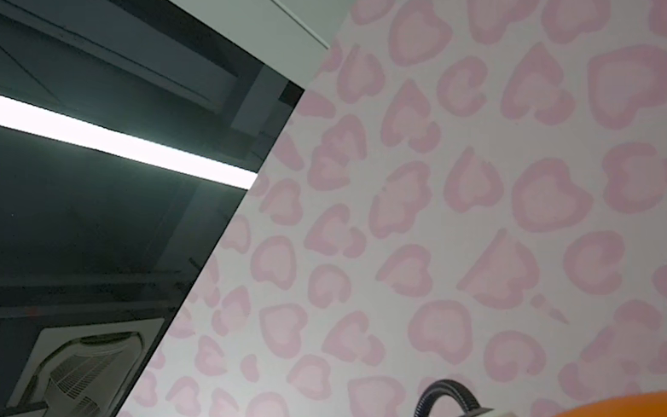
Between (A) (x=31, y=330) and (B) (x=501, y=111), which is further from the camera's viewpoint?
(A) (x=31, y=330)

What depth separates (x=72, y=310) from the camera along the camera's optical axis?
2.531 m

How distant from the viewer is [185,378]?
32.30 inches

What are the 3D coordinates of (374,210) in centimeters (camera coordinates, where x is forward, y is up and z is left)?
(74.8, -0.7, -4.3)

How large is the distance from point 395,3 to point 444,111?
0.138m

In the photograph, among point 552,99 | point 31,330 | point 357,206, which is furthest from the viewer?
point 31,330

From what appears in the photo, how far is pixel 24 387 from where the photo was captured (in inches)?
96.69

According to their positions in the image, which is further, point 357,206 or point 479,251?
point 357,206

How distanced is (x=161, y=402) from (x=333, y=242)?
359 millimetres

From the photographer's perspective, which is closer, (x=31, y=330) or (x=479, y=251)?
(x=479, y=251)

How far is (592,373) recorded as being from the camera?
0.649 metres

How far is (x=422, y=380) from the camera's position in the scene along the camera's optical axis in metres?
0.705

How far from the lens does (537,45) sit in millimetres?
704

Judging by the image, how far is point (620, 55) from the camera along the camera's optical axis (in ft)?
2.217

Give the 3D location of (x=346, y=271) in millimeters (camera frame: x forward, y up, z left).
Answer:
(751, -78, -12)

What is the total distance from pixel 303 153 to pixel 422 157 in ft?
0.496

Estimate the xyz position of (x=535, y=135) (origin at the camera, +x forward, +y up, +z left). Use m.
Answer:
(0.695, 0.064, -0.199)

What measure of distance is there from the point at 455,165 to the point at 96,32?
2.093 meters

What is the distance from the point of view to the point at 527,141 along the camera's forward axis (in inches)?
27.42

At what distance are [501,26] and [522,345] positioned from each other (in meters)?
0.323

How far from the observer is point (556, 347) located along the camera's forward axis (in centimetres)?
66.2

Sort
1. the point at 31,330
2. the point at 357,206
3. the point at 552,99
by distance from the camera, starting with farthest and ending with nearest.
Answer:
the point at 31,330, the point at 357,206, the point at 552,99

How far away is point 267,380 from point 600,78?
0.487 m
